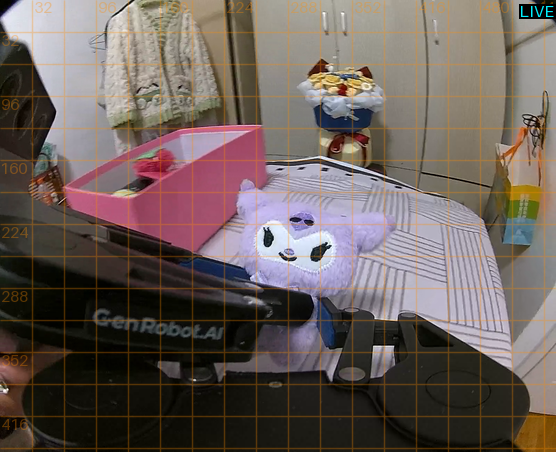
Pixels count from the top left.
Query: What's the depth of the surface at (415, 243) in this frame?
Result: 31.4 centimetres
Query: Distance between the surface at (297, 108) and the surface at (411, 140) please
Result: 49.7 centimetres
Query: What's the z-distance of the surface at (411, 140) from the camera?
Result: 87.9 centimetres
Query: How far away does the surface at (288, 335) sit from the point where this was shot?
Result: 13.5 centimetres
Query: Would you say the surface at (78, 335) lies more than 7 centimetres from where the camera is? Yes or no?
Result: No
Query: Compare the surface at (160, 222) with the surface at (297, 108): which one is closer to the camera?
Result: The surface at (160, 222)
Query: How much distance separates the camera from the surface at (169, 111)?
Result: 97.4 centimetres
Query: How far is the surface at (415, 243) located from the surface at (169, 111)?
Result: 109.4 centimetres
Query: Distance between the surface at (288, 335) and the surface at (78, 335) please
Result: 11.0 centimetres
